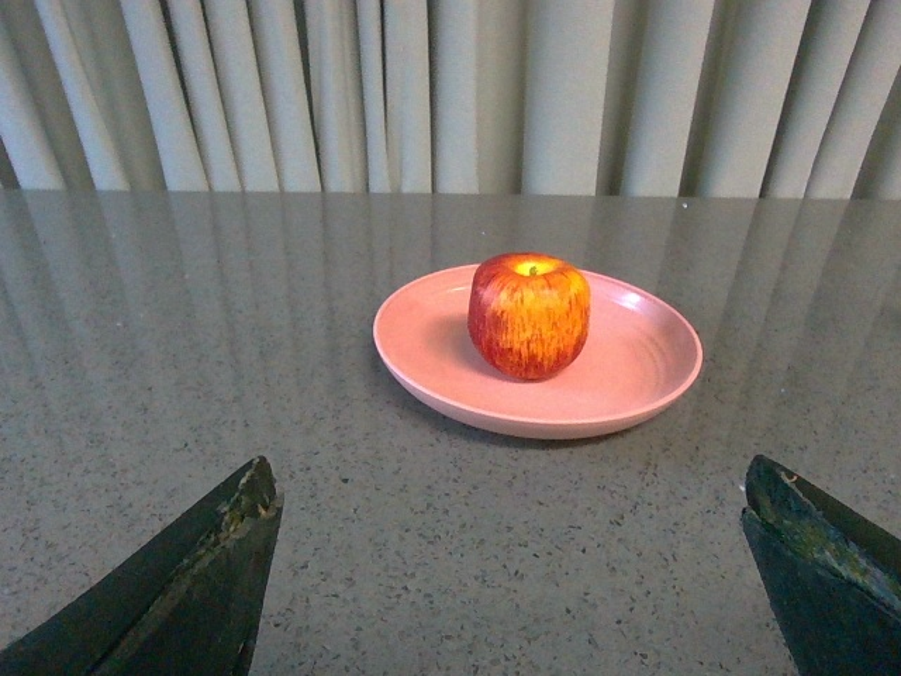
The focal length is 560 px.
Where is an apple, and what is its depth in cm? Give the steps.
Location: (531, 317)
Edge pixels: (523, 379), (534, 254)
Size in the image = sqrt((534 - 523)**2 + (379 - 254)**2) = 125 px
Actual size ~ 7.2 cm
Depth = focal length * actual size / size in the image = 560 * 7.2 / 125 = 32.3 cm
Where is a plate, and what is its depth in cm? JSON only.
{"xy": [634, 385], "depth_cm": 32.9}
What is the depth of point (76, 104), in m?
0.651
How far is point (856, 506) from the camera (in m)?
0.258
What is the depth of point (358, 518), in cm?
24.5
